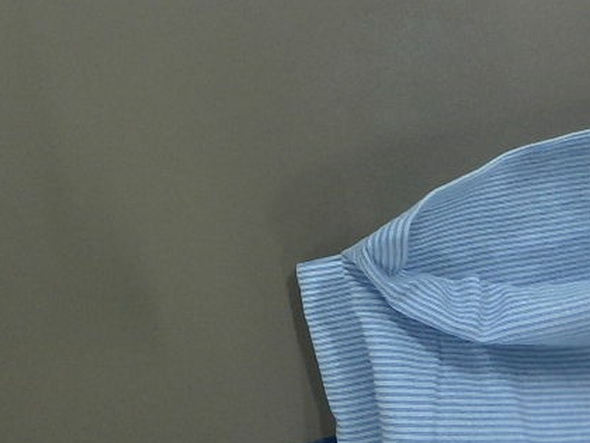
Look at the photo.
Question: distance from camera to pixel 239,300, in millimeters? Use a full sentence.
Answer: Measured from the camera, pixel 239,300 is 278 mm away.

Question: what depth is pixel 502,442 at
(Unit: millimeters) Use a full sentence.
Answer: From the lens, pixel 502,442 is about 268 mm away.

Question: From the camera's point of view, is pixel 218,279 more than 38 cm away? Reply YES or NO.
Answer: NO

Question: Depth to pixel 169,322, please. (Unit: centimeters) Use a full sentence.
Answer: From the viewpoint of this photo, pixel 169,322 is 27.2 cm away.

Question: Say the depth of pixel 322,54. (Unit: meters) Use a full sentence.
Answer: Seen from the camera, pixel 322,54 lies at a depth of 0.303 m.

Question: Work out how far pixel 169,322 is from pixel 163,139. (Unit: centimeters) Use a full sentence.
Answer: The vector from pixel 169,322 to pixel 163,139 has a length of 7.9 cm.

